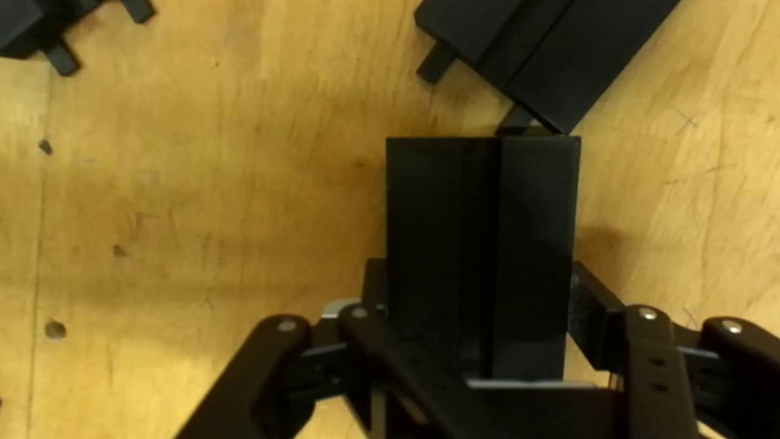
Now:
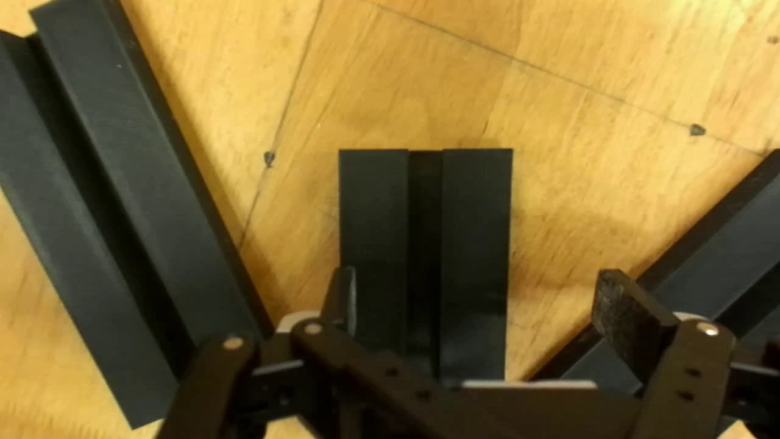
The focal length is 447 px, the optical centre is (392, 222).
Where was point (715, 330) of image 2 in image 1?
on the gripper
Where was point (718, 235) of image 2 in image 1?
out of view
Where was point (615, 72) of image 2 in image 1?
out of view
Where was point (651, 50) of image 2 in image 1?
out of view
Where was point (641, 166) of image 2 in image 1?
out of view
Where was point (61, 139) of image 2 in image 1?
out of view
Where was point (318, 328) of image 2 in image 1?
on the gripper
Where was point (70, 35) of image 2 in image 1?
out of view
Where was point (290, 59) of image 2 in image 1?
out of view
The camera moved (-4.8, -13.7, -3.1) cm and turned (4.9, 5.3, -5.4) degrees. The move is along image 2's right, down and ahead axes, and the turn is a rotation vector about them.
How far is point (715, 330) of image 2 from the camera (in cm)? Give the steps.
In image 1: it moves with the camera, so can't triangulate
Estimated depth ≈ 11.4 cm
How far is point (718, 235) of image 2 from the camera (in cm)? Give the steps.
In image 1: out of view, so can't triangulate
Estimated depth ≈ 16.6 cm
